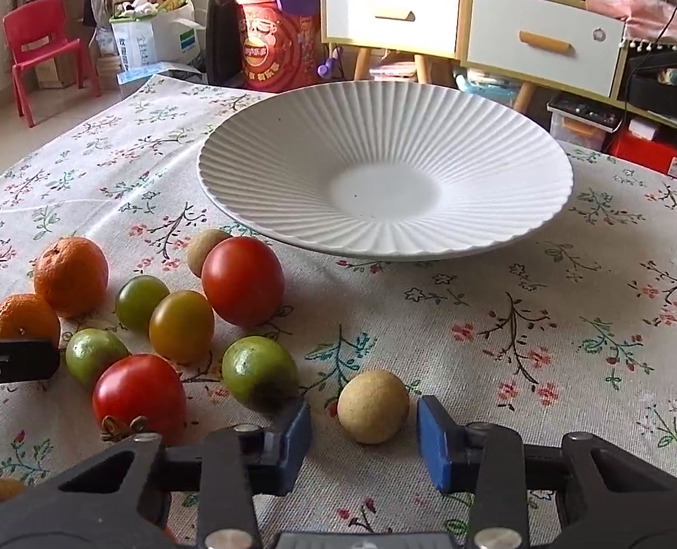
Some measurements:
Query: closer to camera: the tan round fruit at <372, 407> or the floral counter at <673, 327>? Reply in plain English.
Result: That would be the tan round fruit.
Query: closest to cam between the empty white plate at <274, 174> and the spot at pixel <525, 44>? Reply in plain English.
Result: I'd say the empty white plate at <274, 174>.
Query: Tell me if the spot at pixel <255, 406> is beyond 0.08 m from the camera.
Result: yes
